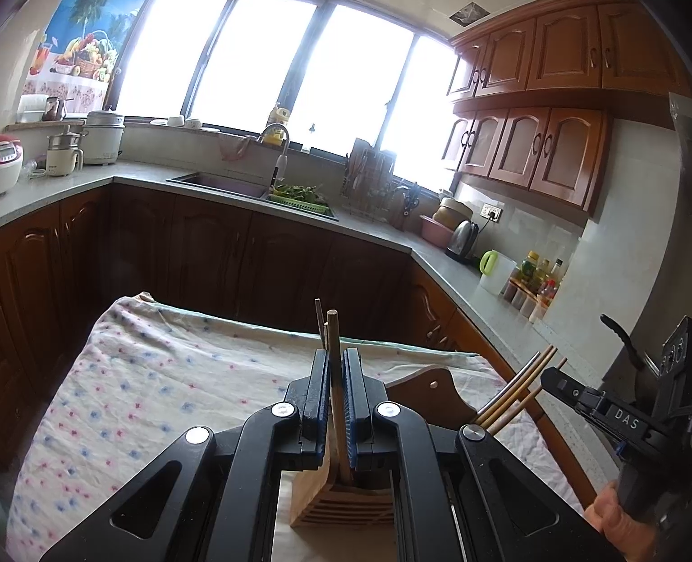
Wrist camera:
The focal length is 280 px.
closest to lens, the slatted wooden utensil holder at (x=342, y=502) or the wooden chopstick at (x=334, y=346): wooden chopstick
the point at (x=419, y=334) range from camera (inches): 40.0
the grey countertop at (x=367, y=232) depth value (inches): 47.5
viewer distance to the wooden cutting board at (x=432, y=389) (inches): 7.7
the cloth-covered table at (x=157, y=378) depth from viewpoint (inches): 10.8
distance from camera to the point at (x=181, y=131) (inches): 50.4
